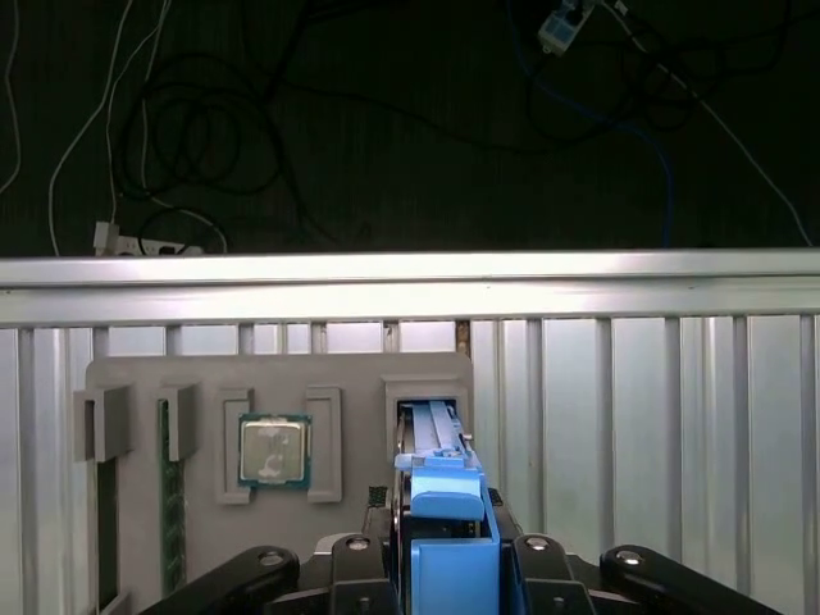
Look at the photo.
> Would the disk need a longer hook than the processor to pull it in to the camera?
no
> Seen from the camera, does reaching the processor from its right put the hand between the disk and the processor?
yes
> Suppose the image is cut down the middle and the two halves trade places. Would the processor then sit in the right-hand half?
yes
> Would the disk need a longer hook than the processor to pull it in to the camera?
no
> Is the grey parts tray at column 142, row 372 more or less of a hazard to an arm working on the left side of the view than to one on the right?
more
